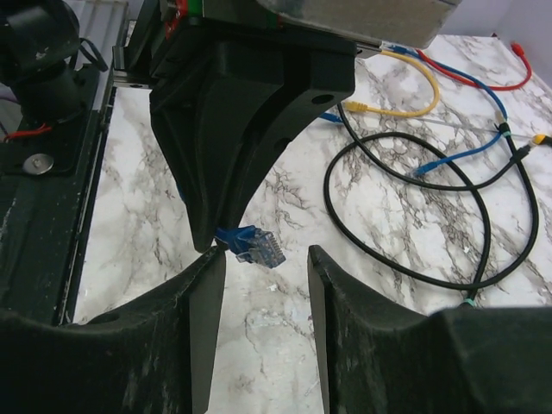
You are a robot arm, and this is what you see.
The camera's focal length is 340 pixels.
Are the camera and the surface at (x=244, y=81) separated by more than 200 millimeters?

No.

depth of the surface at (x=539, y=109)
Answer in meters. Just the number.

0.552

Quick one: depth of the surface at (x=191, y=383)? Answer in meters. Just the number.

0.094

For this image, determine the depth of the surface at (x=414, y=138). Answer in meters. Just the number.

0.464

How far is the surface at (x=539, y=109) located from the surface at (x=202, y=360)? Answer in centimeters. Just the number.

67.1

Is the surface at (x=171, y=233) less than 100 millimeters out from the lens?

No.

